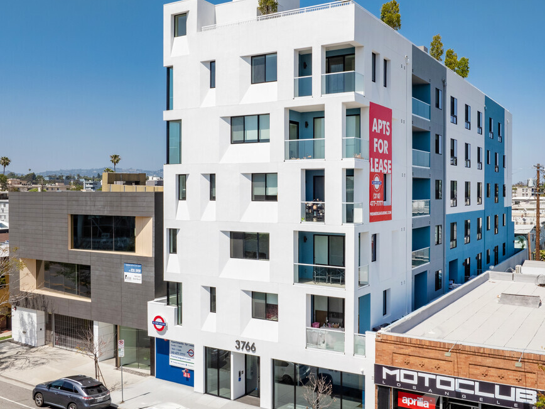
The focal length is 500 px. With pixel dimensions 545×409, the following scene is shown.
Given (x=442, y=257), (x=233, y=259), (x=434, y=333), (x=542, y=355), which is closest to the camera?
(x=542, y=355)

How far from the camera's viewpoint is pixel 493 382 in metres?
17.3

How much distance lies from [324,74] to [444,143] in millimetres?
13930

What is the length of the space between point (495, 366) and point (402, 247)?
33.2 ft

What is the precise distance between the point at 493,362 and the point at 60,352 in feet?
87.4

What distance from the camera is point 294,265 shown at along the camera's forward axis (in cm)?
2279

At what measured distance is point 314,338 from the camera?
22.2 metres

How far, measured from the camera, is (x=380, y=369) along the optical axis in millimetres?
19783

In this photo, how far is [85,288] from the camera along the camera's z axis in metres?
32.0

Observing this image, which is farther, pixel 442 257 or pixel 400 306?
pixel 442 257

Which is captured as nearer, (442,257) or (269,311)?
(269,311)

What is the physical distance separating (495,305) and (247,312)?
42.8ft

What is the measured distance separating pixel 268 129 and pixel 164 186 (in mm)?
7051

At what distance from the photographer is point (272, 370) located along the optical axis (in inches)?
924

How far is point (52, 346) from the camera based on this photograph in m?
34.2

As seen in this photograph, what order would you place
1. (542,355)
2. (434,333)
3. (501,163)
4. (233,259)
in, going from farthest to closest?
1. (501,163)
2. (233,259)
3. (434,333)
4. (542,355)

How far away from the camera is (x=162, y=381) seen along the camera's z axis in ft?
90.6

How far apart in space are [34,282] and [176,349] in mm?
13239

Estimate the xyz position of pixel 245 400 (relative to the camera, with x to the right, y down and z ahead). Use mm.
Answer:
(-1298, 9539, 24657)

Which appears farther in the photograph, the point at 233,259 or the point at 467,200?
the point at 467,200

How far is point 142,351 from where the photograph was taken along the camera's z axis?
96.3ft

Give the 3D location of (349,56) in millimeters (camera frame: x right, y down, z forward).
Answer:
(3606, -6937, 23108)

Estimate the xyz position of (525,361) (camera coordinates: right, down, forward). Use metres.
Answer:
(8.75, 5.44, 16.71)
